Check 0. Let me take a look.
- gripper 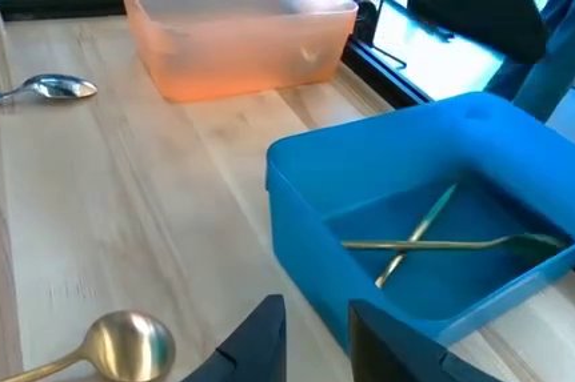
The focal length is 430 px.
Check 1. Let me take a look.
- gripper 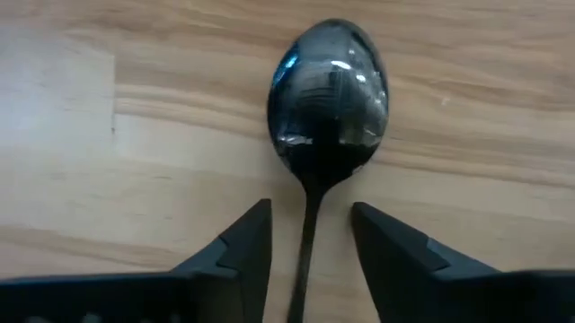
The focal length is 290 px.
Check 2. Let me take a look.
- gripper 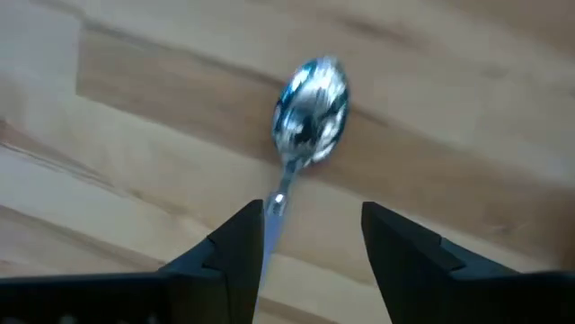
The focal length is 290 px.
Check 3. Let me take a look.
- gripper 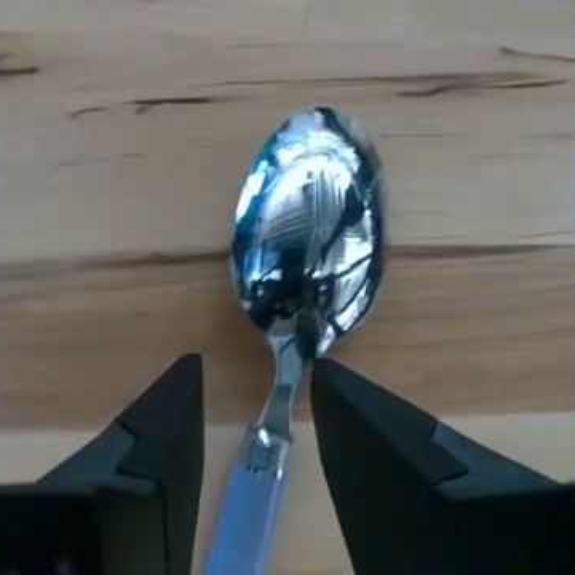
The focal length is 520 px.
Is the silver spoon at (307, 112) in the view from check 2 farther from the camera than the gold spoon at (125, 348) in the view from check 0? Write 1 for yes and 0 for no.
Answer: 0
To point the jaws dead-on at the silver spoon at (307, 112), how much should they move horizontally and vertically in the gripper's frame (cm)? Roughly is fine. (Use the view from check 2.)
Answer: left 0 centimeters; up 3 centimeters
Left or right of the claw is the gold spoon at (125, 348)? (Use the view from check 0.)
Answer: left
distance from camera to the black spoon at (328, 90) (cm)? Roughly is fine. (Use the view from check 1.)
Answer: ~8 centimeters
